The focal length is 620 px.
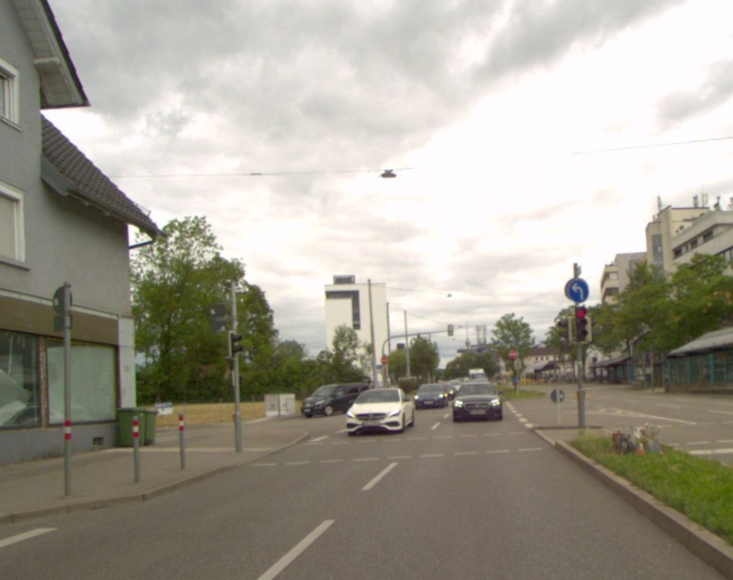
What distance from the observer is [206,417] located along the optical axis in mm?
41923

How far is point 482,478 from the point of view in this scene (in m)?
9.76

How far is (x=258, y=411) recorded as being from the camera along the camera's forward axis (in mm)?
43710

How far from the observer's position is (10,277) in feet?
47.5

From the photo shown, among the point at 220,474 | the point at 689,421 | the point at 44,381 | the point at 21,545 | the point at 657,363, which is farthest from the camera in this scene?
the point at 657,363

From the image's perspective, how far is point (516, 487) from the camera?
29.0 feet

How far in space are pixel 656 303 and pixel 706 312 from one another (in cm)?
578

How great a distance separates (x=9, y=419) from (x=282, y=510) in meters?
8.41

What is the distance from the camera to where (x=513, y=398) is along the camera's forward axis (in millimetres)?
38016

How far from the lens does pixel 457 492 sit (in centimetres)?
864

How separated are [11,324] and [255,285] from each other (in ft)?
192

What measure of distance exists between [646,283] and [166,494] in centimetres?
6452

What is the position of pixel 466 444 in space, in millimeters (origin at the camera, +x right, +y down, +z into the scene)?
(2646, 3935, 15070)

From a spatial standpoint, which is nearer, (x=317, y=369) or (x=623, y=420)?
(x=623, y=420)

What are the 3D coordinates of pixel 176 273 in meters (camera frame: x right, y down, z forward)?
(-15.50, -1.01, 56.88)

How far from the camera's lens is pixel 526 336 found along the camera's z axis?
55.0 meters

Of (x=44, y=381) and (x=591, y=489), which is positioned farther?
(x=44, y=381)

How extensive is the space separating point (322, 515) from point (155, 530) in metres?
2.02

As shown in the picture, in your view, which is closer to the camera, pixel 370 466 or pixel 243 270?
pixel 370 466

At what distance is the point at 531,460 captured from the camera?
37.7 ft

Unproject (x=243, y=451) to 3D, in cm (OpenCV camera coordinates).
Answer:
(-305, 425, 1632)

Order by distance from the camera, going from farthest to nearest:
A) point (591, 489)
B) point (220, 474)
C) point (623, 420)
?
point (623, 420) > point (220, 474) > point (591, 489)

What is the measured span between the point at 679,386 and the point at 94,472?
41.7m
